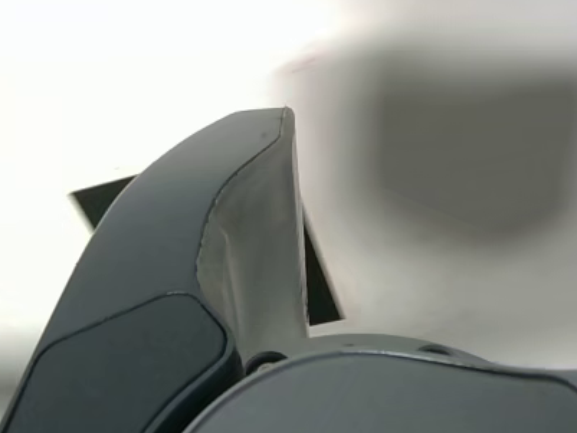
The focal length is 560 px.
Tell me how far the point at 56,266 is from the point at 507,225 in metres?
0.21

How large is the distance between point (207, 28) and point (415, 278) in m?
0.15

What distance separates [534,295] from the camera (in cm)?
26.9

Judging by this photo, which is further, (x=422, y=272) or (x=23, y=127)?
(x=422, y=272)

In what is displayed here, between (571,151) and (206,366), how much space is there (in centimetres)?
20.5

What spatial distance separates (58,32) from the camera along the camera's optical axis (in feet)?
0.68

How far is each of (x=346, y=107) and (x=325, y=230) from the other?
0.201 ft

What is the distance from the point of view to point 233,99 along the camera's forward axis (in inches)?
8.61

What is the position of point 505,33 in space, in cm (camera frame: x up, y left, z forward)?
(6.6, -7.9, 19.8)

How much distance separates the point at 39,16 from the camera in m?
0.20

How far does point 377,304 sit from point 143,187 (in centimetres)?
20.0

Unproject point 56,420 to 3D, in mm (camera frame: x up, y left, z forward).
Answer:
(-23, 26, 65)

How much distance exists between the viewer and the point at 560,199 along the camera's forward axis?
0.780ft

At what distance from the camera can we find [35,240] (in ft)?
0.87

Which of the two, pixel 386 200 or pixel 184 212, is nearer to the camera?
pixel 184 212

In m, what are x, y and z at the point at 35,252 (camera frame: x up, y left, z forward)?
(-0.017, 0.121, 0.270)

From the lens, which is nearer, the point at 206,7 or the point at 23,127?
the point at 206,7

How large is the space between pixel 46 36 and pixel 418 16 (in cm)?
13.9

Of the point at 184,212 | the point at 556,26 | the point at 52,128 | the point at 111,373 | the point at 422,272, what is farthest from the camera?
the point at 422,272

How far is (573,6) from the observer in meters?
0.19

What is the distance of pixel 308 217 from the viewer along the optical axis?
251 mm

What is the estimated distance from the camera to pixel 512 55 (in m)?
0.20

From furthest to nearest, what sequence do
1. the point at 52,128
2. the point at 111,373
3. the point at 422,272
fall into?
1. the point at 422,272
2. the point at 52,128
3. the point at 111,373
